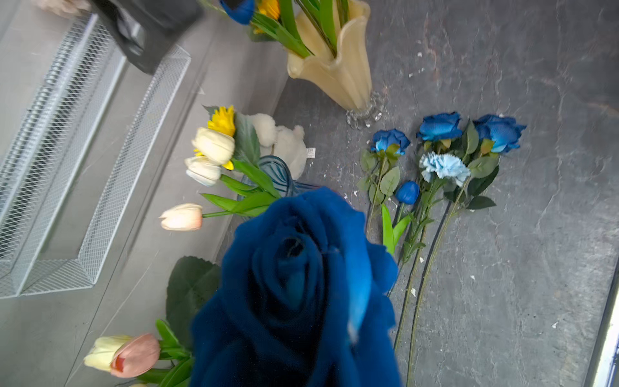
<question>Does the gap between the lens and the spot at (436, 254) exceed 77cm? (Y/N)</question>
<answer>N</answer>
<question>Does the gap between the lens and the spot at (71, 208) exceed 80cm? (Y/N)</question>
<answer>N</answer>
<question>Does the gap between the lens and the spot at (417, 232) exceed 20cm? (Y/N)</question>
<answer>Y</answer>
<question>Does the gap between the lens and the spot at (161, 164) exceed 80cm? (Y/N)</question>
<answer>N</answer>
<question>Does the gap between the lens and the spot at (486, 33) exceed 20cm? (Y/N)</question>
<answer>Y</answer>
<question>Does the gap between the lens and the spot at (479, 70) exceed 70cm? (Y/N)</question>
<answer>N</answer>
